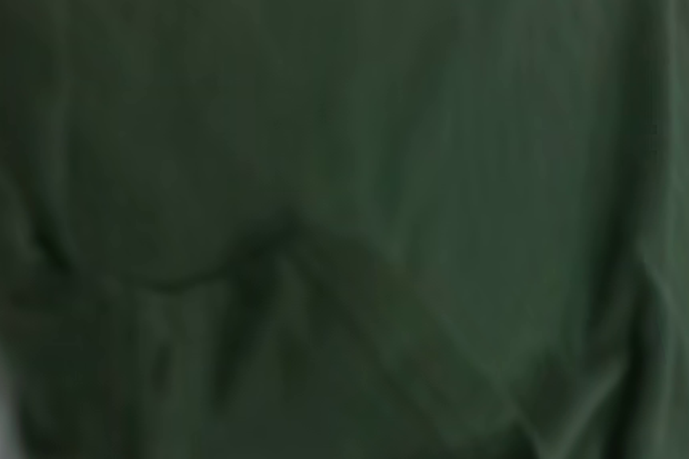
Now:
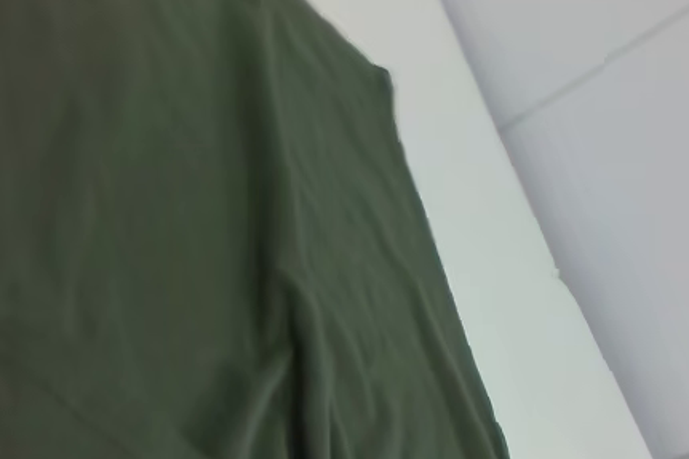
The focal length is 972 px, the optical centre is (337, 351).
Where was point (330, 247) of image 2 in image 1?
[686, 242]
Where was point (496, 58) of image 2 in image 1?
out of view
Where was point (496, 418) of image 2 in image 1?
out of view
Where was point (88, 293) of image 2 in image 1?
[421, 232]
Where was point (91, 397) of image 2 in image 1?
[400, 359]
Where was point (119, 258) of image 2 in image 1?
[461, 198]
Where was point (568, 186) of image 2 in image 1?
out of view
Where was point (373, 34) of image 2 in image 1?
out of view
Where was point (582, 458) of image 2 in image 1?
out of view
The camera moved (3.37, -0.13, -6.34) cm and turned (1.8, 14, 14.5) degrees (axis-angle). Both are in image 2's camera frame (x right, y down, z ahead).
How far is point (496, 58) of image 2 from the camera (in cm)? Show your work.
Match in image 1: out of view, so can't triangulate
Estimated depth: about 102.6 cm
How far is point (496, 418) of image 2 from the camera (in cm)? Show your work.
Match in image 1: out of view, so can't triangulate
Estimated depth: about 58.7 cm
